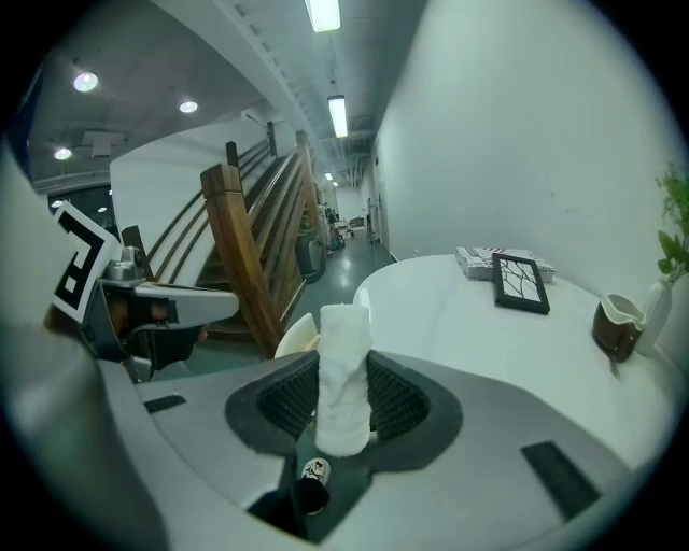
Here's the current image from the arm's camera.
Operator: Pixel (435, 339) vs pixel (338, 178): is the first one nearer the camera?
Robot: Yes.
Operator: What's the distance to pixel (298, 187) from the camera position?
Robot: Around 2.14 metres.
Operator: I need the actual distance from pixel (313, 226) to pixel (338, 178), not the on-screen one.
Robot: Around 2.34 metres.
